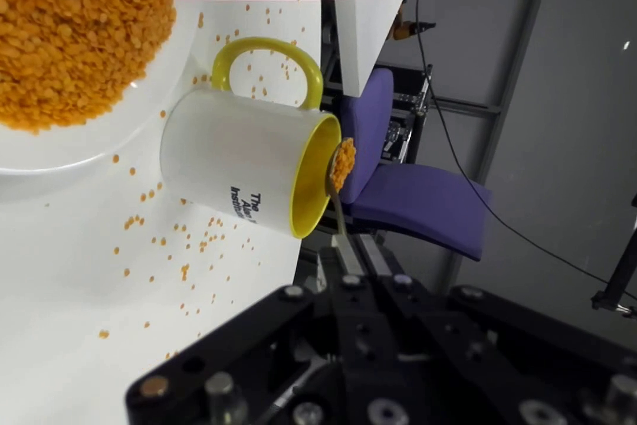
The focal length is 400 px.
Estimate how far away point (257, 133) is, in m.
0.23
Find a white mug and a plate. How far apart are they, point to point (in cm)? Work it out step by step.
White mug: at (232, 154), depth ≈ 23.7 cm
Plate: at (38, 154), depth ≈ 16.7 cm
Offset in the image plane ≈ 7.4 cm
Depth offset = 23.7 - 16.7 = 7.0 cm
Total distance = √(offset in the image plane² + depth offset²) = √(7.4² + 7.0²) = 10.2 cm
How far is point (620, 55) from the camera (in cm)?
234.6
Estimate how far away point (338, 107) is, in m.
1.43
